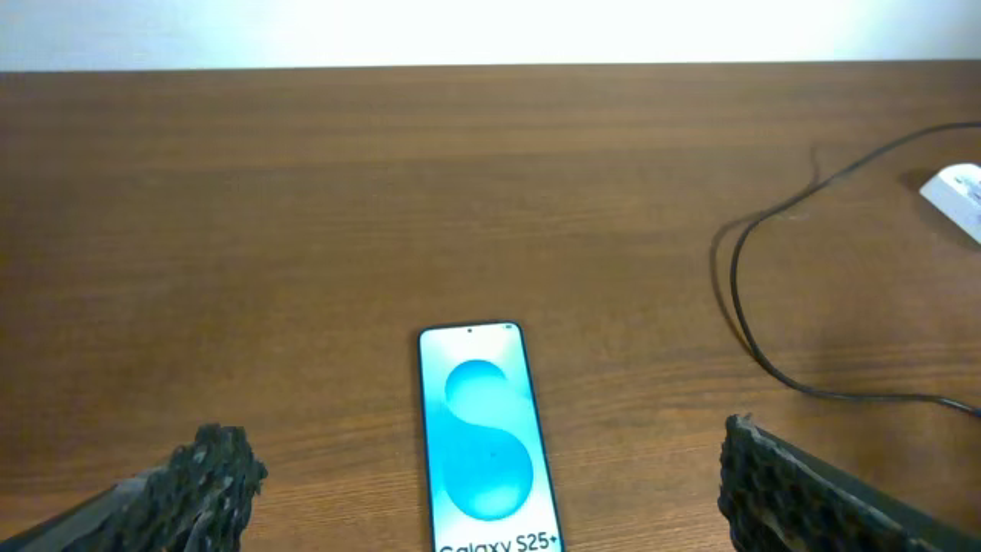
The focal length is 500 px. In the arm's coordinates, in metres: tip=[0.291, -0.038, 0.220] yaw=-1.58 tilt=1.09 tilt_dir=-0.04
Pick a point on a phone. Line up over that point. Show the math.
Phone: pixel (492, 499)
Going straight down, the gripper lands: below the picture
Error right in the picture ≈ 0.019 m
Error up in the picture ≈ 0.039 m
Picture right, in the arm's axes = (cos(yaw), sin(yaw)) = (cos(-1.58), sin(-1.58)) = (-0.009, -1.000)
Picture up, in the arm's axes = (-sin(yaw), cos(yaw)) = (1.000, -0.009)
Move = error right × picture right + error up × picture up = 0.019 × (-0.009, -1.000) + 0.039 × (1.000, -0.009) = (0.039, -0.019) m
Target = tip + move = (0.291, -0.038) + (0.039, -0.019) = (0.330, -0.057) m
Distance to move = √(0.039² + (-0.019)²) = 0.043 m
Lined up to begin with (within 0.02 m)? 0.043 ≥ 0.02, so no
